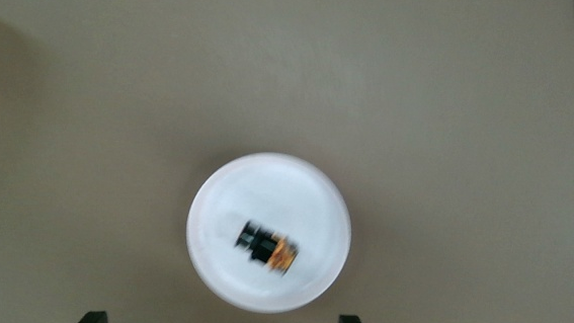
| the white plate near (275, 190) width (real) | 7.2 in |
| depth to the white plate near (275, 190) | 17.3 in |
